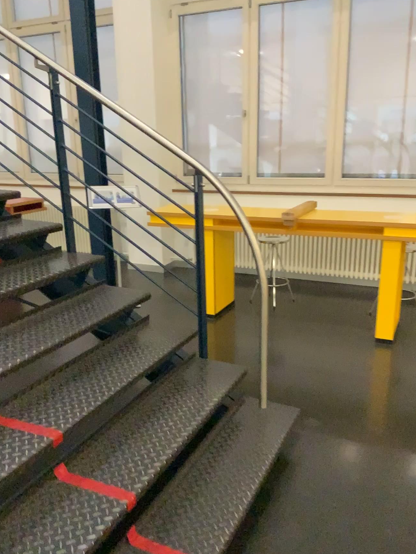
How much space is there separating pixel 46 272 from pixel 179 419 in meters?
1.04

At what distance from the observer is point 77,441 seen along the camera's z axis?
86.7 inches

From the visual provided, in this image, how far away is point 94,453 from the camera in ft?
6.45

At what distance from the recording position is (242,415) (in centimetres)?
261

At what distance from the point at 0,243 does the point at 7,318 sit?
2.43 feet

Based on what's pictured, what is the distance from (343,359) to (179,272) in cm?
141

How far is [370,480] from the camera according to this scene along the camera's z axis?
2303mm

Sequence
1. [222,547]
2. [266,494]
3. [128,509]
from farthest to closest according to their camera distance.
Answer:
[266,494] > [222,547] > [128,509]

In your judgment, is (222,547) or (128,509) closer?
(128,509)

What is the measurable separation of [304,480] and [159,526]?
2.53 ft

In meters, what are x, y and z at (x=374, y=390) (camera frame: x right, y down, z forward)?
(0.99, 0.68, 3.06)

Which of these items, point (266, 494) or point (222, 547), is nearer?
point (222, 547)

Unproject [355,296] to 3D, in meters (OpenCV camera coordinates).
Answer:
(1.37, 0.18, 4.78)

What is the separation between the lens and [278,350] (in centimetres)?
369

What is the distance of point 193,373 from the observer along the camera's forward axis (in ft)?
8.63

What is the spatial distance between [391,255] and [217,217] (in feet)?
4.60

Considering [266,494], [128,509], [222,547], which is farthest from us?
[266,494]

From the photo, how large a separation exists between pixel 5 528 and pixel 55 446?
50cm

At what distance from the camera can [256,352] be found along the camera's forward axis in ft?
11.8

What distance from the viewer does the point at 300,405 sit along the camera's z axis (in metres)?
2.93

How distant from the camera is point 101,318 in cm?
254

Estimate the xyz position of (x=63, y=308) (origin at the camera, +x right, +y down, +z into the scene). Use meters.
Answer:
(-0.71, 0.16, 2.52)
